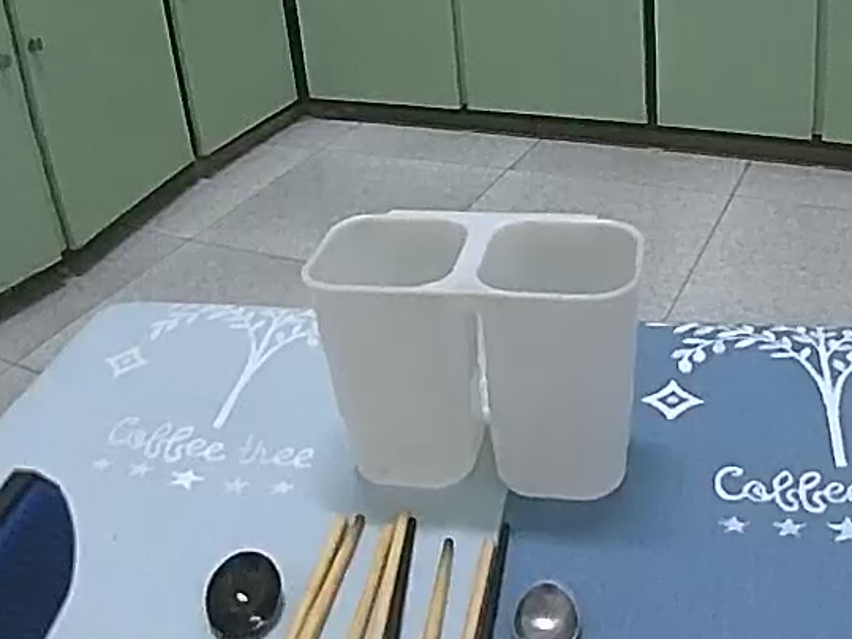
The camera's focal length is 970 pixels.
Question: check: width of the white utensil holder at pixel [422, 301] < 8 cm? Write 1 for yes and 0 for no.
Answer: 0

Question: how far away is the black chopstick at pixel [484, 630] from the camera in this shot
Round it.
Answer: 39 cm

Question: distance the black chopstick at pixel [484, 630] and the white utensil holder at pixel [422, 301]
Round it.
Answer: 15 cm

